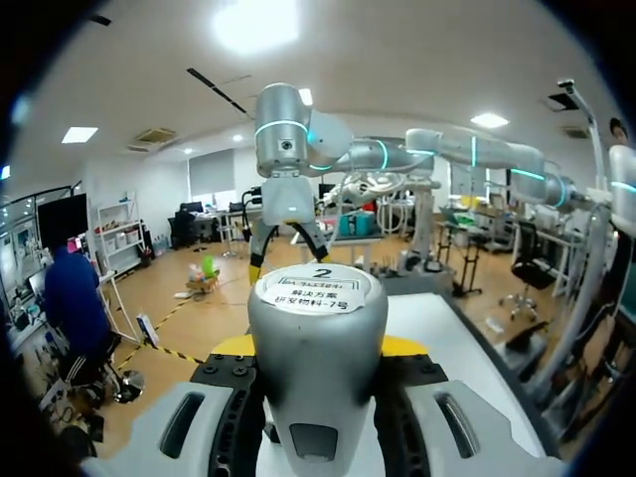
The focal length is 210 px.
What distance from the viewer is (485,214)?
315.2cm

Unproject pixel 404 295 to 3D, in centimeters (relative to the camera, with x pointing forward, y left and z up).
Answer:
(70.6, -29.4, -17.9)

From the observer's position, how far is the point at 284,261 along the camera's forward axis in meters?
3.502

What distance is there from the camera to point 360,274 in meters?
0.083

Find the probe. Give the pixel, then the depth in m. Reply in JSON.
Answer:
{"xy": [316, 329], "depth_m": 0.057}

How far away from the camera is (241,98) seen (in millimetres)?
2351

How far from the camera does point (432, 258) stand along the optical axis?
7.488 feet

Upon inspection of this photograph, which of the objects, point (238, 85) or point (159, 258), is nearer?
point (238, 85)

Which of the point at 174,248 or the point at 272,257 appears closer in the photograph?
the point at 272,257

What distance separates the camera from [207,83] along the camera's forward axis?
1655 millimetres

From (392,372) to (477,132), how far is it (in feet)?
18.131

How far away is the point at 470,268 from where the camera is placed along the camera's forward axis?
256.8 centimetres

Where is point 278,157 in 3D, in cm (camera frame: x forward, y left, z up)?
(31.1, 7.1, 14.2)

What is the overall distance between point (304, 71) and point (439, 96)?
2.078 meters

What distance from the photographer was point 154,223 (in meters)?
3.914

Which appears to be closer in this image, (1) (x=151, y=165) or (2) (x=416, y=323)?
(2) (x=416, y=323)

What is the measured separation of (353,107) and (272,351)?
157.91 inches

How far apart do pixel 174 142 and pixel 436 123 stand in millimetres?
5697
